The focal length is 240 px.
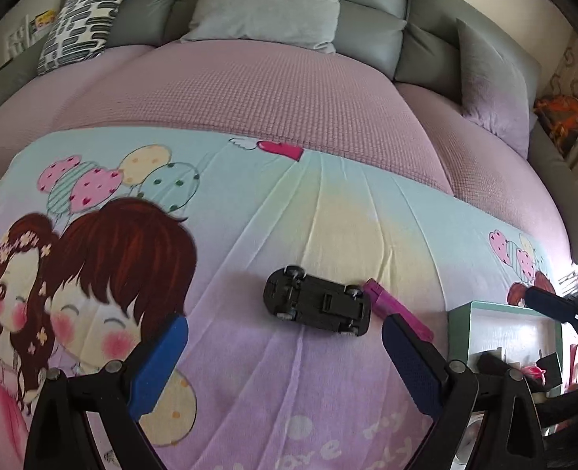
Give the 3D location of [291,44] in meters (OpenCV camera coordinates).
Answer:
(0.009, -0.482, 0.477)

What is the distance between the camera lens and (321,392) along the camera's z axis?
141 mm

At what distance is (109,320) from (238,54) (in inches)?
20.36

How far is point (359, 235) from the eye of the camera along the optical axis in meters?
0.210

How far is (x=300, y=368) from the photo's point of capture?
0.482 ft

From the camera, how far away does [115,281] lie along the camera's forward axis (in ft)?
0.478

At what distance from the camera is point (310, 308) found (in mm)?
149

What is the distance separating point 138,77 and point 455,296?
59.5 centimetres

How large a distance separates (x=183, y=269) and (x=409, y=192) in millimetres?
252

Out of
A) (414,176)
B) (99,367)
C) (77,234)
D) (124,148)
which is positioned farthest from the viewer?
(414,176)

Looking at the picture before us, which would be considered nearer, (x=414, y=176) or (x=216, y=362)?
(x=216, y=362)

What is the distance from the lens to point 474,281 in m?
0.210

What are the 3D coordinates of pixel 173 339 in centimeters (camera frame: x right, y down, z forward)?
(-4.9, 4.4, 8.9)

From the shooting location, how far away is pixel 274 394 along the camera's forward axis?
0.135 meters

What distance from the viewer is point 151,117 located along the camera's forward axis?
27.1 cm

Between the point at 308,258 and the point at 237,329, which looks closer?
the point at 237,329

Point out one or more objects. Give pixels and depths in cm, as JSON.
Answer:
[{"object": "cartoon-print sheet", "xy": [244, 390], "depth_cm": 13.3}, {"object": "black toy car", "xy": [318, 301], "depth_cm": 15.2}]

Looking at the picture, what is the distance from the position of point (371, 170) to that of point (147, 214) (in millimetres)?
242
